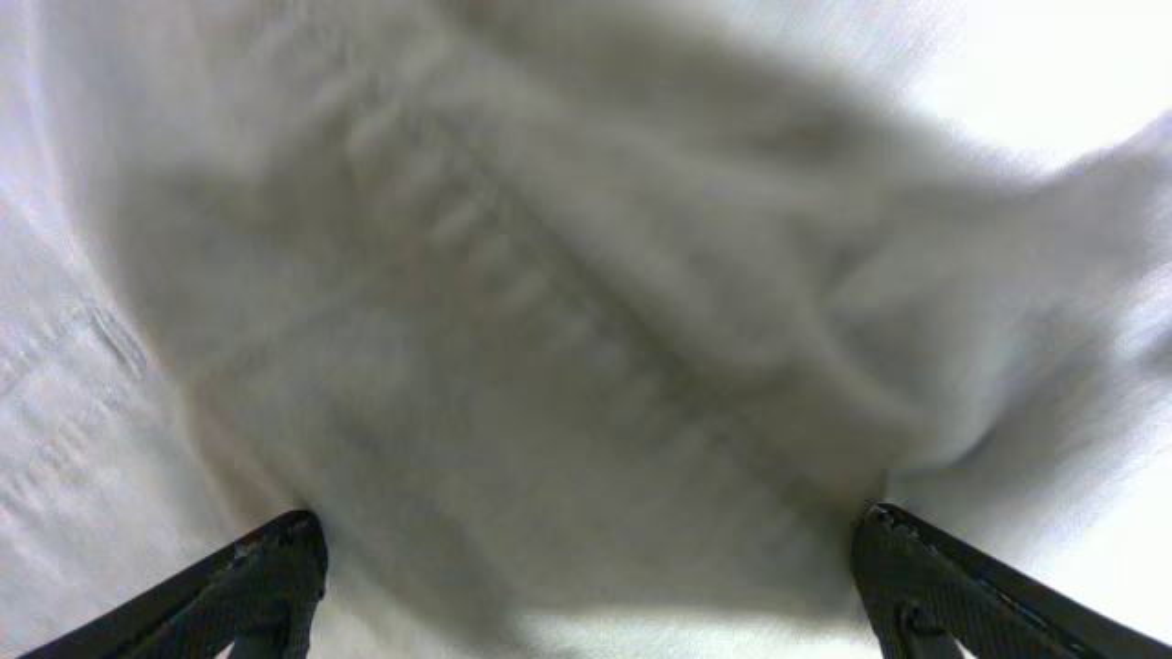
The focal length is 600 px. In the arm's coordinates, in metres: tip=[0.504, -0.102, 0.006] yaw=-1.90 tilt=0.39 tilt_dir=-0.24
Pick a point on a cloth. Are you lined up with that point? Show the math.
Cloth: pixel (568, 284)
Going straight down, the gripper lands at: (586, 517)
Offset right in the picture: about -0.003 m
Offset up in the picture: about 0.040 m
Picture right, in the arm's axes = (cos(yaw), sin(yaw)) = (cos(-1.90), sin(-1.90)) = (-0.323, -0.946)
Picture up, in the arm's axes = (-sin(yaw), cos(yaw)) = (0.946, -0.323)
Move = offset right * picture right + offset up * picture up = -0.003 * (-0.323, -0.946) + 0.040 * (0.946, -0.323) = (0.039, -0.010) m
New position = tip + move = (0.504, -0.102) + (0.039, -0.010) = (0.543, -0.112) m
Length of the move = sqrt(0.039^2 + (-0.010)^2) = 0.040 m
Lined up (within 0.02 m)? 0.040 >= 0.02, so no
